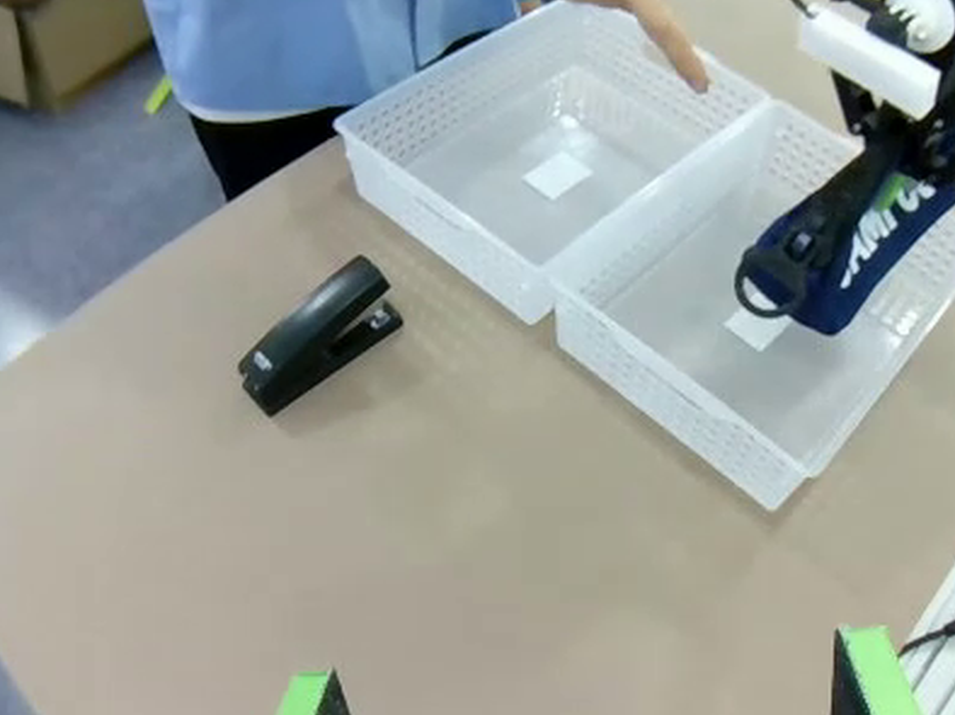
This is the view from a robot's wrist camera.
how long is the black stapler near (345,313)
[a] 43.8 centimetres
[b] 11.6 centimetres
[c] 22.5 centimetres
[b] 11.6 centimetres
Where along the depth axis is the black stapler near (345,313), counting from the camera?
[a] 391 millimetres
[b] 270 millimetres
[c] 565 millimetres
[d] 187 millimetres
[c] 565 millimetres
